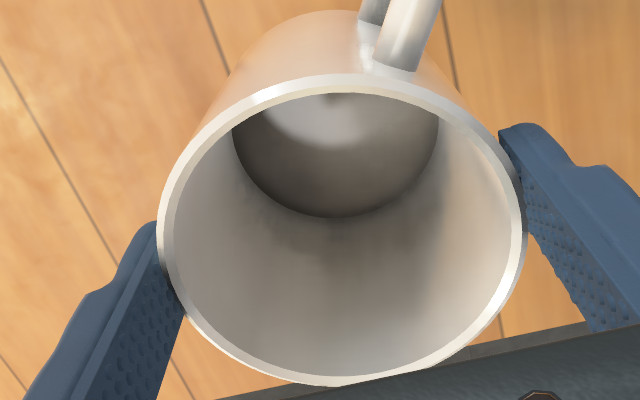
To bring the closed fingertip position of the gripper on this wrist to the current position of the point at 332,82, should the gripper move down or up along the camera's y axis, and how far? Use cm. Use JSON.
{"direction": "up", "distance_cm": 2.6}

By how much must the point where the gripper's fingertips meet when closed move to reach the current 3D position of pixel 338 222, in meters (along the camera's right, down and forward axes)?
(0.003, 0.008, 0.073)

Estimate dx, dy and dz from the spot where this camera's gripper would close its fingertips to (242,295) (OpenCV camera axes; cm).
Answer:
(-2.8, 2.7, 1.5)

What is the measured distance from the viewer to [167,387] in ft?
1.527

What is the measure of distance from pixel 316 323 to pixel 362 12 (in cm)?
9.8

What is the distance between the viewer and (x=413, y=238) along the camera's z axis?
7.72 inches

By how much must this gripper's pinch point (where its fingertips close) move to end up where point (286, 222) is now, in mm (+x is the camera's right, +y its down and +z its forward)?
(-18, 7, 65)

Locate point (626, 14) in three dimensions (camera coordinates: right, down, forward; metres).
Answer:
(0.176, -0.107, 0.321)

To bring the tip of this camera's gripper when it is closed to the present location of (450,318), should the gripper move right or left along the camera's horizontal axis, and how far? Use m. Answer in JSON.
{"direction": "right", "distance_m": 0.032}

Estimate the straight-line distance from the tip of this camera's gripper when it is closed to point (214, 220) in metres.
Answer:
0.044

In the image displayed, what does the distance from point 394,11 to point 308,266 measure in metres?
0.103

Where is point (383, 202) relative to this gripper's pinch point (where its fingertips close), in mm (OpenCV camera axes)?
(21, -1, 73)

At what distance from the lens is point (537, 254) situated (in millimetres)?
400

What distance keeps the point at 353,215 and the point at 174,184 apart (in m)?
0.113

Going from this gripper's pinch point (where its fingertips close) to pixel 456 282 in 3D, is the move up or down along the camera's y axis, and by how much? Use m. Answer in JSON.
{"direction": "down", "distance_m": 0.022}

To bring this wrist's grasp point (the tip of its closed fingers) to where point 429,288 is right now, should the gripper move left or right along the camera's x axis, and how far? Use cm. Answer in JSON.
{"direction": "right", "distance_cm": 2.9}

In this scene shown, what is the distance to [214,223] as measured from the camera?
0.568 ft

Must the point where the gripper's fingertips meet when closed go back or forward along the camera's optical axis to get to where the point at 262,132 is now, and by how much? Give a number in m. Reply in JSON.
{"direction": "forward", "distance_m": 0.058}

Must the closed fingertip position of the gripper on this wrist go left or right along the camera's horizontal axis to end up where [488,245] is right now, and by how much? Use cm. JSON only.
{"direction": "right", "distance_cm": 4.1}

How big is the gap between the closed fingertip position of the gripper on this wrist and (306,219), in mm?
73
